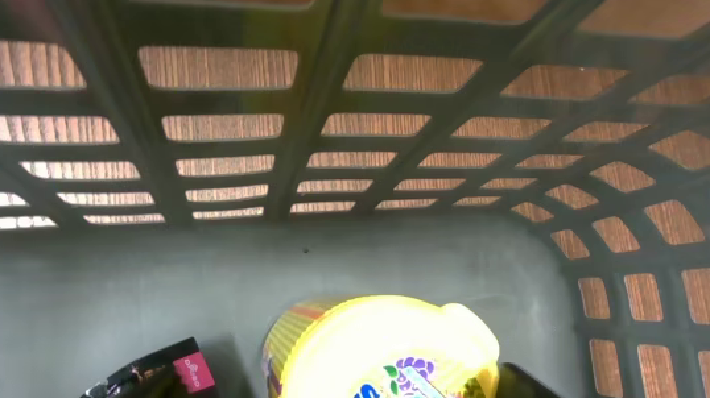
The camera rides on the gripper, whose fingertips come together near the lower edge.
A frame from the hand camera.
How far are the pincers' tips from the yellow printed can at (383, 372) (m)? -> 0.012 m
